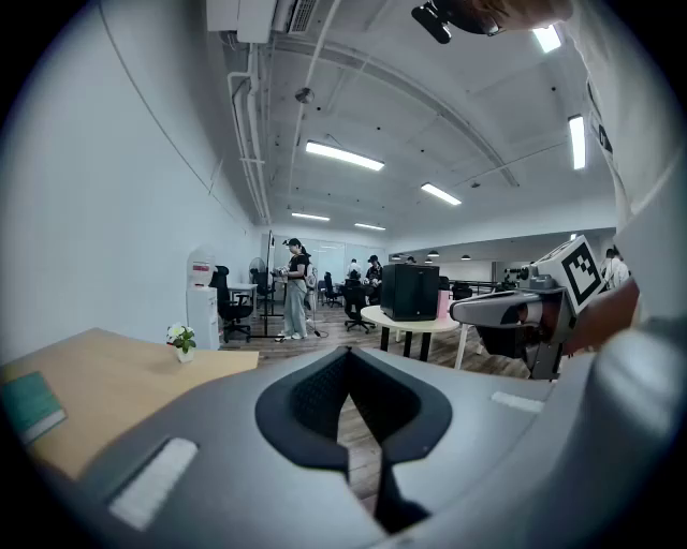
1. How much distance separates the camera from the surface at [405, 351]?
1.71 metres
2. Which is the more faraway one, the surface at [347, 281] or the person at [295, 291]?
The surface at [347, 281]
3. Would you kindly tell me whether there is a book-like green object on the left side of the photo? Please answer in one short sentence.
Yes, there is a green book-like object on the left.
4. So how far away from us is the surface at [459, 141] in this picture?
2.01 metres
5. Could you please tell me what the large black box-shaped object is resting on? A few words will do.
A round, pale-topped table
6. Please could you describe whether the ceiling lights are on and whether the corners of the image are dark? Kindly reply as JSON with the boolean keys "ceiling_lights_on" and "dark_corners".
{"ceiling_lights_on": true, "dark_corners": true}
